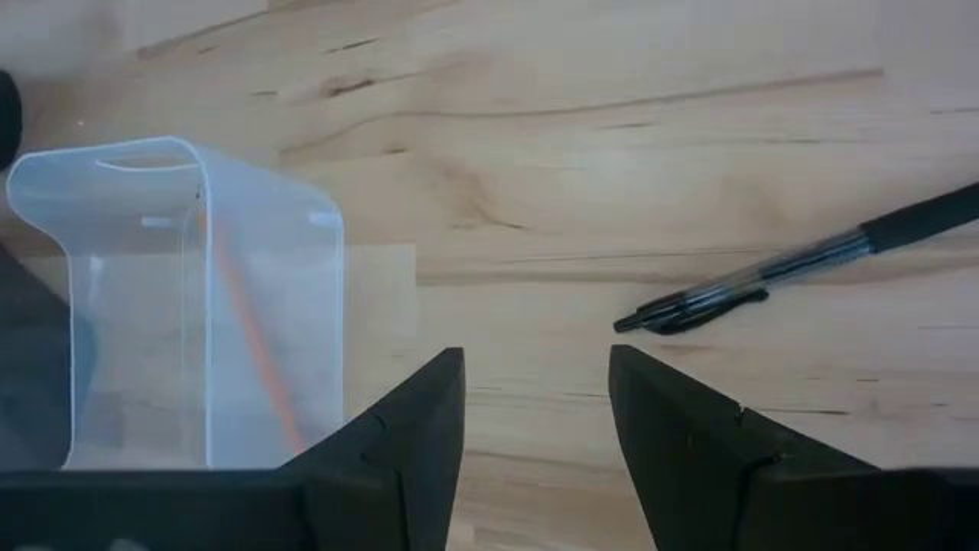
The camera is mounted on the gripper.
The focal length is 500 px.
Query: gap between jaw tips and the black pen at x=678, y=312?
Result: 103mm
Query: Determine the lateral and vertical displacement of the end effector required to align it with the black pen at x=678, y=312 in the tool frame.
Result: right by 61mm, down by 24mm
